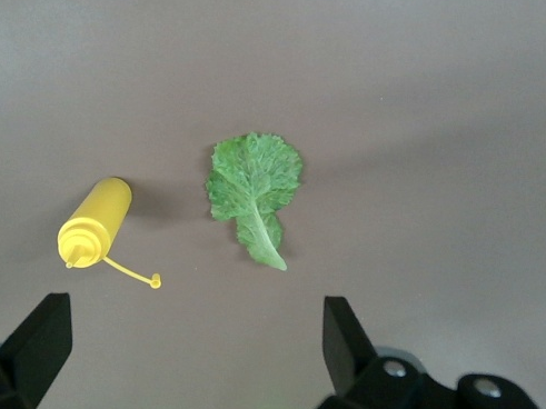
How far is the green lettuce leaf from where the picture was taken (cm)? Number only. 51.4
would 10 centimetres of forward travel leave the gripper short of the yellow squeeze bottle Yes
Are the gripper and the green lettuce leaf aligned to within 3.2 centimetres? No
